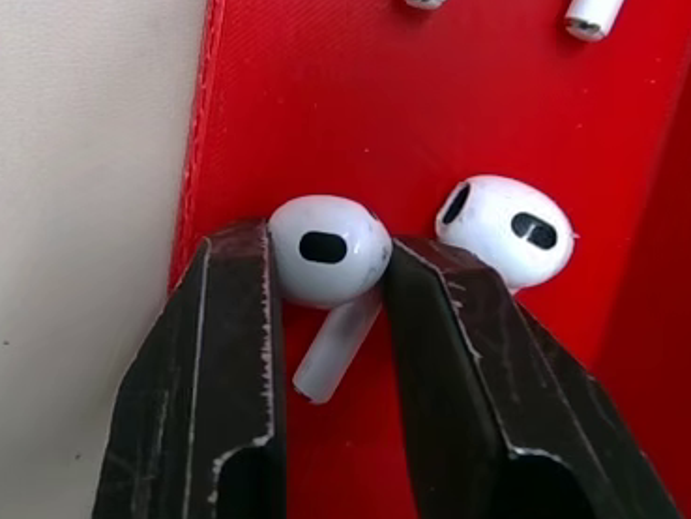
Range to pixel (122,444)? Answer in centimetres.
6.2
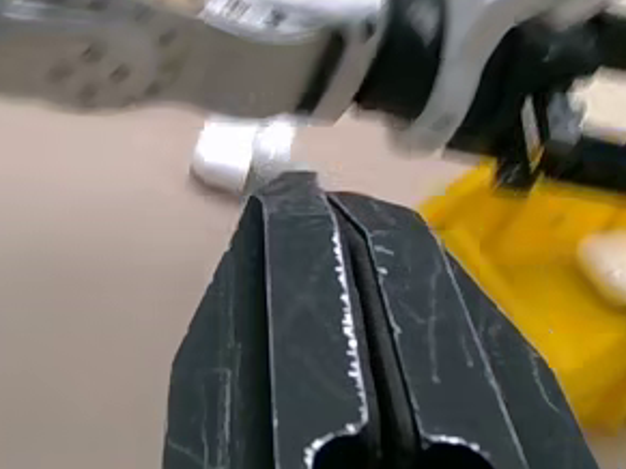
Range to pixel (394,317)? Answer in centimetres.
6.9
